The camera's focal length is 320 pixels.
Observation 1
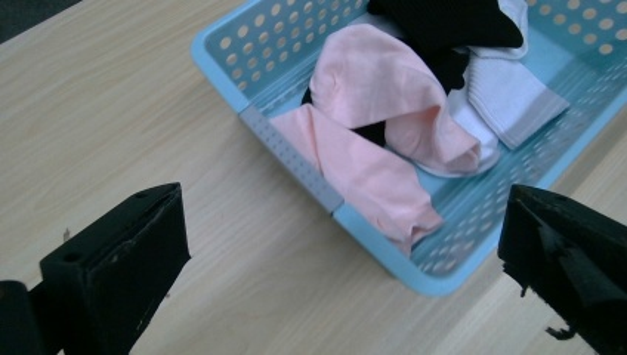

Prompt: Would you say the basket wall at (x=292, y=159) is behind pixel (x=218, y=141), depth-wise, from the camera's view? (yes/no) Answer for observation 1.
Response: No.

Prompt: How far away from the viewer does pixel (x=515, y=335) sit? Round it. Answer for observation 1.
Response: The camera's distance to pixel (x=515, y=335) comes out to 0.22 m.

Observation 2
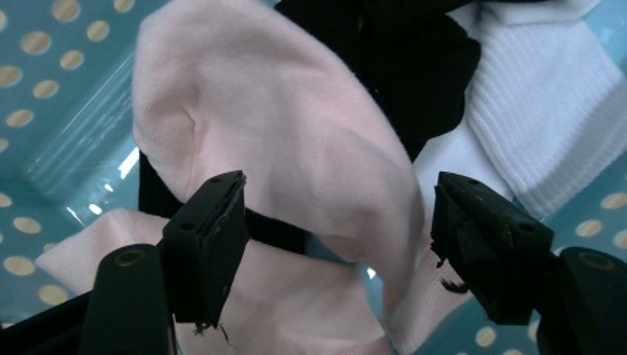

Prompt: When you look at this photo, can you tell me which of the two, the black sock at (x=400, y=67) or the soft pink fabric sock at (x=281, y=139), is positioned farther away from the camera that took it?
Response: Checking the black sock at (x=400, y=67) against the soft pink fabric sock at (x=281, y=139), the farther from the camera turns out to be the black sock.

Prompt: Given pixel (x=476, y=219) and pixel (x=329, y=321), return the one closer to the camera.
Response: Looking at pixel (x=476, y=219) and pixel (x=329, y=321), the camera sits closer to pixel (x=476, y=219).

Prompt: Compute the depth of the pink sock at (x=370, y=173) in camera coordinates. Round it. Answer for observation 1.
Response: The pink sock at (x=370, y=173) has a depth from the camera of 0.24 m.

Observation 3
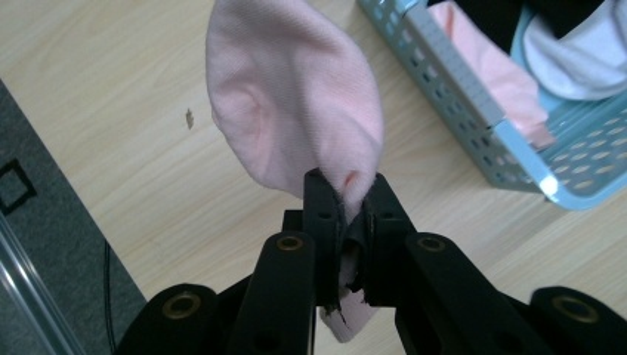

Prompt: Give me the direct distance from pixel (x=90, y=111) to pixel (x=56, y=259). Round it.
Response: The distance of pixel (x=90, y=111) from pixel (x=56, y=259) is about 0.87 m.

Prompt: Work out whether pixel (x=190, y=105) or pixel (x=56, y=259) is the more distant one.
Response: Between pixel (x=190, y=105) and pixel (x=56, y=259), the one lying at greater depth is pixel (x=56, y=259).

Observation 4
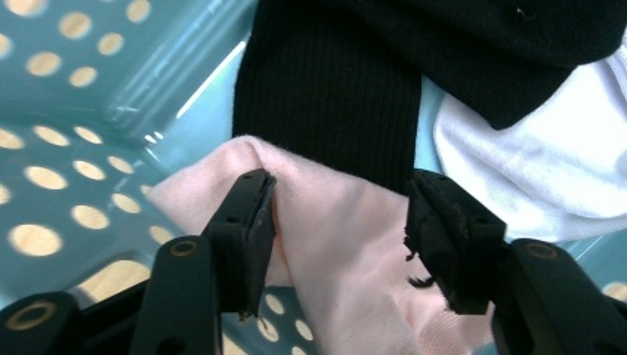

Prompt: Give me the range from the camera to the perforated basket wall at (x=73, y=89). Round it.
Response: The camera sees the perforated basket wall at (x=73, y=89) at a depth of 0.11 m.

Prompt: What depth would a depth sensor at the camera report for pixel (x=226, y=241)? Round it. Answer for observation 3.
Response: Looking through the camera, pixel (x=226, y=241) is about 0.26 m away.

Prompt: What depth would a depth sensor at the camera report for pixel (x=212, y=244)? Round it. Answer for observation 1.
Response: The camera is separated from pixel (x=212, y=244) by 0.24 m.

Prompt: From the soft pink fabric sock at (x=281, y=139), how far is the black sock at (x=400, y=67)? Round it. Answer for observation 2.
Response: The soft pink fabric sock at (x=281, y=139) and the black sock at (x=400, y=67) sit about 0.06 m from each other.

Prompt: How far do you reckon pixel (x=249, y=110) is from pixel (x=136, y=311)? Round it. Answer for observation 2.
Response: The real-world distance between pixel (x=249, y=110) and pixel (x=136, y=311) is approximately 0.06 m.

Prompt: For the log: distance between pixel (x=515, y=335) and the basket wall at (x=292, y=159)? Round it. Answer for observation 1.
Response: The straight-line distance between pixel (x=515, y=335) and the basket wall at (x=292, y=159) is 0.20 m.

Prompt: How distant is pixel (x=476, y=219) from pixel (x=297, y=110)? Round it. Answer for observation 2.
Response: The vector from pixel (x=297, y=110) to pixel (x=476, y=219) has a length of 0.05 m.

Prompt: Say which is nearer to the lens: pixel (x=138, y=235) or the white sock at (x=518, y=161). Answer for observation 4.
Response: Looking at pixel (x=138, y=235) and the white sock at (x=518, y=161), what sits nearer the lens is pixel (x=138, y=235).

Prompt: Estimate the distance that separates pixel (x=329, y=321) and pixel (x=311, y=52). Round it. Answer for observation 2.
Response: Pixel (x=329, y=321) and pixel (x=311, y=52) are 0.11 m apart.

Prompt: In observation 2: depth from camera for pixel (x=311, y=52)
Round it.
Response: The range from the camera to pixel (x=311, y=52) is 0.08 m.

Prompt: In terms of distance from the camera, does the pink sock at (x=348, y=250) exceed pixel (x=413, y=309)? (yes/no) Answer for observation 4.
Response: No.

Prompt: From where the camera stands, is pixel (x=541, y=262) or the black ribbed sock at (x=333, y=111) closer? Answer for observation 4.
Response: The nearer to the camera, of pixel (x=541, y=262) and the black ribbed sock at (x=333, y=111), is pixel (x=541, y=262).

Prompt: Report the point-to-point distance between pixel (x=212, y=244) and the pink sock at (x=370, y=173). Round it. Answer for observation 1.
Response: The vector from pixel (x=212, y=244) to the pink sock at (x=370, y=173) has a length of 0.13 m.

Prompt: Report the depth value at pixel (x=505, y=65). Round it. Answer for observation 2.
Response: The estimated depth of pixel (x=505, y=65) from the camera is 0.13 m.

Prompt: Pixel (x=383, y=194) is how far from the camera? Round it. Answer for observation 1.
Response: The distance between the lens and pixel (x=383, y=194) is 0.24 m.

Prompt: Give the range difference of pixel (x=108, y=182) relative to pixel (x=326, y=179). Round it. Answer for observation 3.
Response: Measured from the camera, pixel (x=108, y=182) sits behind pixel (x=326, y=179) by 0.15 m.

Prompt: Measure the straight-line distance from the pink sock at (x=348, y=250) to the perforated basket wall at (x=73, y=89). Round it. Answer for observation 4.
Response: The pink sock at (x=348, y=250) and the perforated basket wall at (x=73, y=89) are 0.11 m apart.

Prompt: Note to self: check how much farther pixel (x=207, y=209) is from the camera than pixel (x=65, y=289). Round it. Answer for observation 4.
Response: Relative to pixel (x=65, y=289), pixel (x=207, y=209) is further back by 0.03 m.

